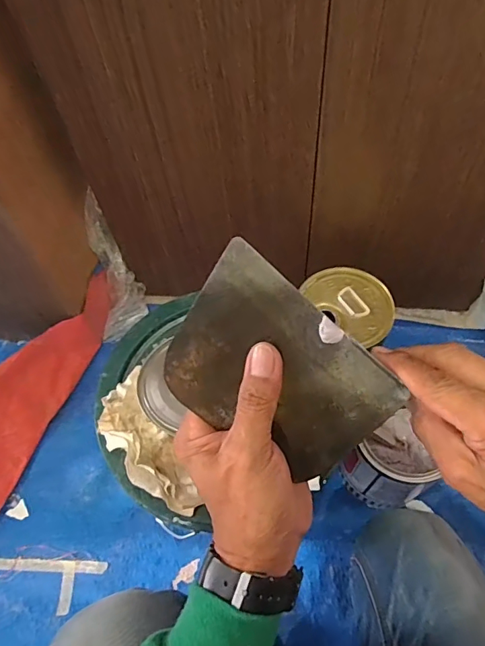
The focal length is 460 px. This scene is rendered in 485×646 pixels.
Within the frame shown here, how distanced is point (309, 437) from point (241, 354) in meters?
0.07

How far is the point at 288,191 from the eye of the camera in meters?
0.73

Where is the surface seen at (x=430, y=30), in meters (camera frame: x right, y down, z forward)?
(0.208, -0.318, 0.524)

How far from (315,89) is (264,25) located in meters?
0.09

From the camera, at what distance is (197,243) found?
85.9 cm

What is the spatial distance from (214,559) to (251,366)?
12.0 centimetres

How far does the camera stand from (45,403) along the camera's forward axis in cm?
89.0

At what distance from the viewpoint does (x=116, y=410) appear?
55.4 cm

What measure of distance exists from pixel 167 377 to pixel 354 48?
0.47 m

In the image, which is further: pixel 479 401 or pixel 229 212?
pixel 229 212

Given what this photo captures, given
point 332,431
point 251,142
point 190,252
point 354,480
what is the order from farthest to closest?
point 190,252 > point 354,480 > point 251,142 > point 332,431

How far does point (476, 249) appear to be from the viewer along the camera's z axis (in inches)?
32.17

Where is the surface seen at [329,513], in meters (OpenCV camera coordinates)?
(0.152, 0.334, 0.771)

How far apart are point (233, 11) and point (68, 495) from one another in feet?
2.50

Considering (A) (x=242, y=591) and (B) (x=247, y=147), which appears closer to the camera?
(A) (x=242, y=591)

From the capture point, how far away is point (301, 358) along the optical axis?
0.28m

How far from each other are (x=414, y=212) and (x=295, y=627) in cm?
68.8

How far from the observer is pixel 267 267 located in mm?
276

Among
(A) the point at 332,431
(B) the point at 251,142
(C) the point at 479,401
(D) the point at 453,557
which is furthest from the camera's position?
(B) the point at 251,142

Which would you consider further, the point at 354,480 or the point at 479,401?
the point at 354,480

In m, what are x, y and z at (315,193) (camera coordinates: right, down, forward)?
(0.115, -0.199, 0.734)

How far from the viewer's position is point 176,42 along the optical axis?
57.0cm

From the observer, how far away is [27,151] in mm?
713
